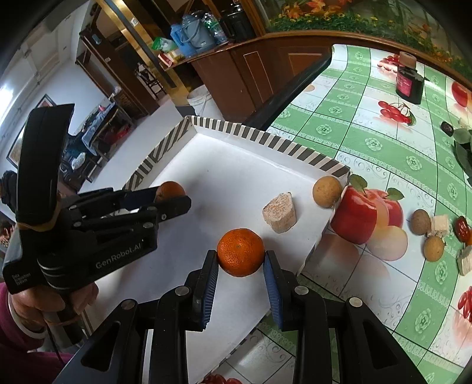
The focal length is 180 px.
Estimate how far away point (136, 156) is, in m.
2.140
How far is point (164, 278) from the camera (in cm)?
17.5
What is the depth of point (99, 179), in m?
2.479
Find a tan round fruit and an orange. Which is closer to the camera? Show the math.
Tan round fruit: at (327, 190), depth ≈ 14.0 cm
Orange: at (239, 250), depth ≈ 11.0 cm
Comparison: 11.0 < 14.0
Closer to the camera: orange
